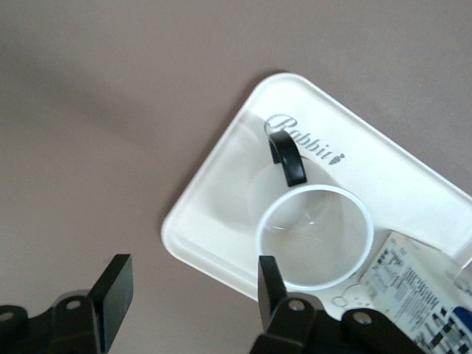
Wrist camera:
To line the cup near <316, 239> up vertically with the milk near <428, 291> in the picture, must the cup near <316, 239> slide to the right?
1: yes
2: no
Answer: 1
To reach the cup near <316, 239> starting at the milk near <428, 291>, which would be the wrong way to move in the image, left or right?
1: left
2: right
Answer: 2
